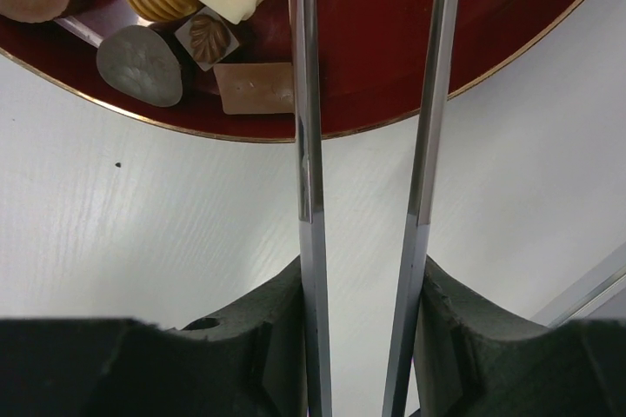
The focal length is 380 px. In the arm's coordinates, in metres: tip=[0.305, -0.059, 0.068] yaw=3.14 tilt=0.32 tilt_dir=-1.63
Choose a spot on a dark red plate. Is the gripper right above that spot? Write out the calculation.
Dark red plate: pixel (372, 29)
Spot straight below the gripper: (361, 179)
Error right in the image: about 0.006 m
Error up in the image: about 0.075 m
Image right, in the arm's axes = (cos(yaw), sin(yaw)) = (cos(3.14), sin(3.14)) = (-1.000, 0.002)
Image up, in the arm's axes = (-sin(yaw), cos(yaw)) = (-0.002, -1.000)
Move = error right * image right + error up * image up = 0.006 * (-1.000, 0.002) + 0.075 * (-0.002, -1.000) = (-0.006, -0.075) m
New position = tip + move = (0.305, -0.059) + (-0.006, -0.075) = (0.299, -0.134) m
Length of the move = sqrt((-0.006)^2 + (-0.075)^2) = 0.075 m
Lined up (within 0.02 m)? 0.075 >= 0.02, so no
